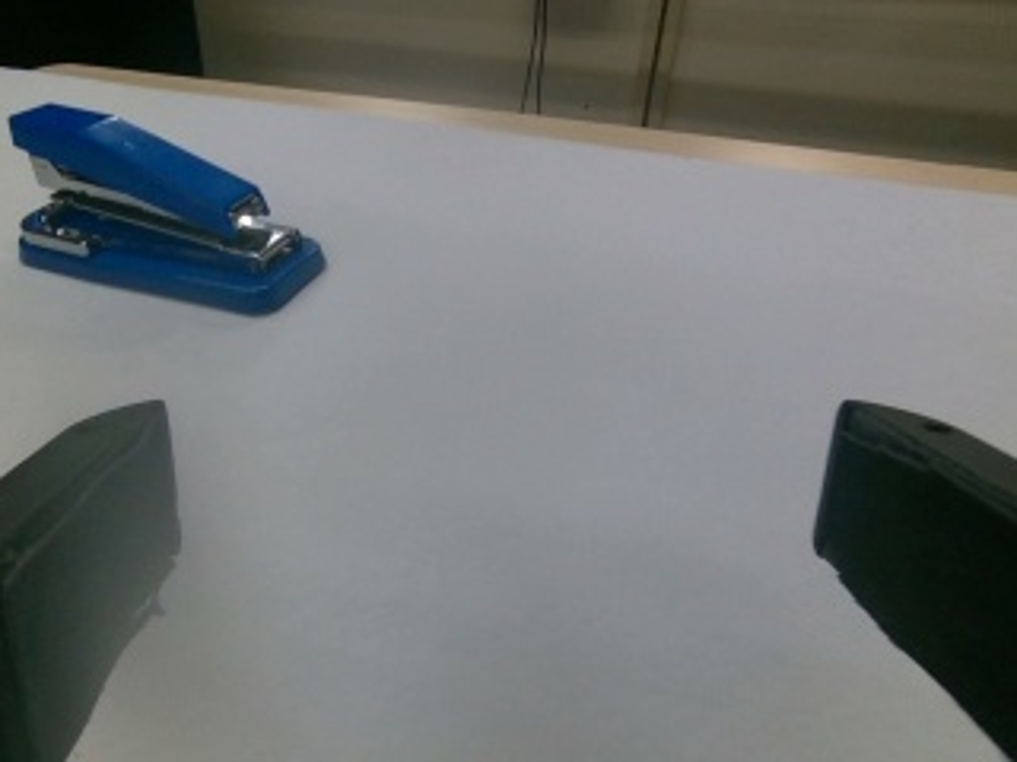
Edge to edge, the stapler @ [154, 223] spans 57 millimeters.
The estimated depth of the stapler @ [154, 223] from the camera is 274 millimeters.
